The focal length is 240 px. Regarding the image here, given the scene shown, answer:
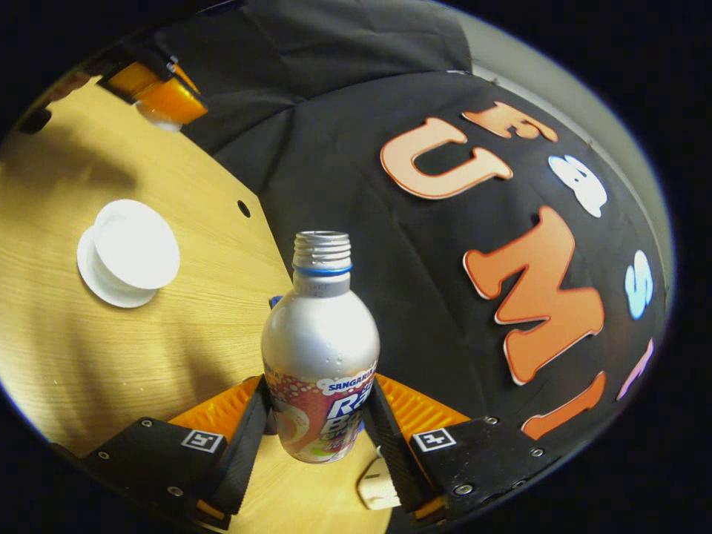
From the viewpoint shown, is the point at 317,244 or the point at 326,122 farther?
the point at 326,122

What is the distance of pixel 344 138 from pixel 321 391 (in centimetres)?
70.9

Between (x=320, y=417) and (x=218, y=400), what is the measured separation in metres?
0.054

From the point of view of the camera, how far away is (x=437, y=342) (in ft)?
1.462

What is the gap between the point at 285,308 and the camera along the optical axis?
9.9cm

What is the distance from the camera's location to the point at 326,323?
0.094 metres

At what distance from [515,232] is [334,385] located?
0.531m

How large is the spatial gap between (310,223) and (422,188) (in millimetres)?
298

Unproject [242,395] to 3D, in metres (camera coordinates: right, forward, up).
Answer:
(-0.058, 0.100, -0.079)

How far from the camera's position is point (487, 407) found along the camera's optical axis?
1.199 ft

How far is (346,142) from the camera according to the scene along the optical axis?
60.1cm

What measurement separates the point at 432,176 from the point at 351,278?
0.347 metres

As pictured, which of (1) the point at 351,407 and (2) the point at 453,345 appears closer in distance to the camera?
(1) the point at 351,407

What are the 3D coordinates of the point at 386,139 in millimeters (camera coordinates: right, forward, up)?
(102, 584, 407)

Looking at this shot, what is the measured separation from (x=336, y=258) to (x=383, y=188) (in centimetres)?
51.4

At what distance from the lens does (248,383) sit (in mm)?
113

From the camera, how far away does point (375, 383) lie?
124mm

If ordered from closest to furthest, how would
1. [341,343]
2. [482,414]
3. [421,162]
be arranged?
[341,343], [482,414], [421,162]

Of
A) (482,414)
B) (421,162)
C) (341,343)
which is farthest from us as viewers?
(421,162)

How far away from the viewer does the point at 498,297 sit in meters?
0.423

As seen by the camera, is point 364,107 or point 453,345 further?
point 364,107

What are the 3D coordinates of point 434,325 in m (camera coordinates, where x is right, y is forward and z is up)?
(0.164, 0.455, -0.133)

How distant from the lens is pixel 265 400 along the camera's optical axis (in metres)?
0.111
